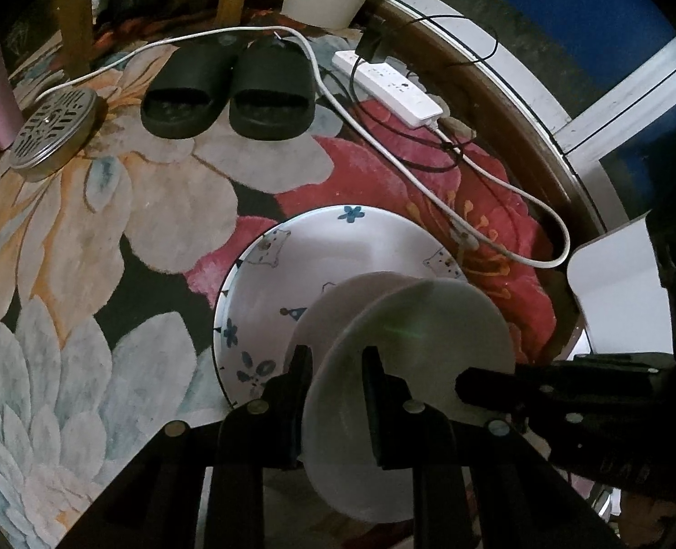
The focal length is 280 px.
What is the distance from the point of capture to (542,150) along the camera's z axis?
1.179ft

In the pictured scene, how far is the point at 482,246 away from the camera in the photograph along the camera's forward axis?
323mm

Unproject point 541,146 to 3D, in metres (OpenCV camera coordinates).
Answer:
(0.358, -0.230, 0.357)

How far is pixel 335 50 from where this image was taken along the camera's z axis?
1.250 feet

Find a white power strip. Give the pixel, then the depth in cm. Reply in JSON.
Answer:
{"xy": [387, 86], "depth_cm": 33.6}

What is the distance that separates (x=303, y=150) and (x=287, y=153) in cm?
1.9

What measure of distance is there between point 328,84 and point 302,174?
18.6 centimetres

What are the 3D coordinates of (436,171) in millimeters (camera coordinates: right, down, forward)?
(129, -137, 338)

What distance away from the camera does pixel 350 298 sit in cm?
14.0

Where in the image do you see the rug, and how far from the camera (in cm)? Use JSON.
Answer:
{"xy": [115, 236], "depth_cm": 18.6}

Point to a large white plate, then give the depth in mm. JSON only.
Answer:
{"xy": [324, 254], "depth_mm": 207}

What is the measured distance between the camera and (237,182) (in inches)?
9.45

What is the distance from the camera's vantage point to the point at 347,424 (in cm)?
12.2

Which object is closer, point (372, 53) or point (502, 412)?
point (502, 412)

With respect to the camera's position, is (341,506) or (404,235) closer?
(341,506)

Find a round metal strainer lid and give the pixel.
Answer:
[54, 127]

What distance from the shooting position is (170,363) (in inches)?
6.87

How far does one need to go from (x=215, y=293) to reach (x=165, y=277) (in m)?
0.045

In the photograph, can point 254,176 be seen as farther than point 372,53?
No

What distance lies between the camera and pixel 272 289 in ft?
0.616

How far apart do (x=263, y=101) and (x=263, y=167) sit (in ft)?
0.274

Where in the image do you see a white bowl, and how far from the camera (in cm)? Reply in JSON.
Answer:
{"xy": [415, 331], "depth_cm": 13.8}
